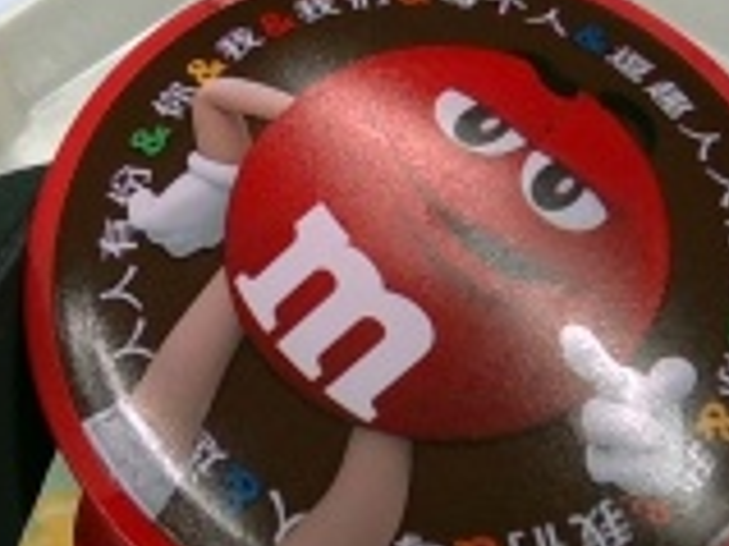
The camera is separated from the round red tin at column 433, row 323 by 8.4 centimeters.
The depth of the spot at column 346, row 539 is 7.6 centimeters.
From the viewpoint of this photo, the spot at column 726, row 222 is 8.9 centimeters away.
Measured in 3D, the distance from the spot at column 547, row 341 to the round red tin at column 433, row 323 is 1.0 centimeters.
